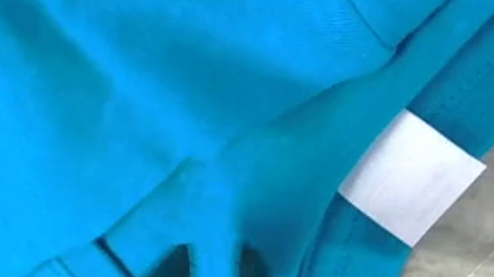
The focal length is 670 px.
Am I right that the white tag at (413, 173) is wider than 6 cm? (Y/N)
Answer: N
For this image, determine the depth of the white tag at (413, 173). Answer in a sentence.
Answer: The white tag at (413, 173) sits 14.4 cm from the camera.
